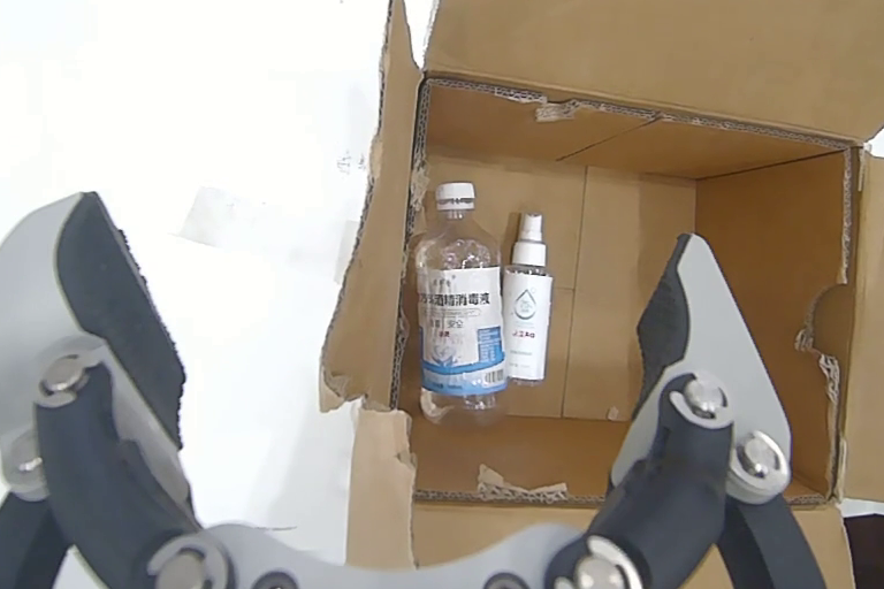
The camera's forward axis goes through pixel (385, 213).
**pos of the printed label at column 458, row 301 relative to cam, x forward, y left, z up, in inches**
(15.6, -1.7, -2.5)

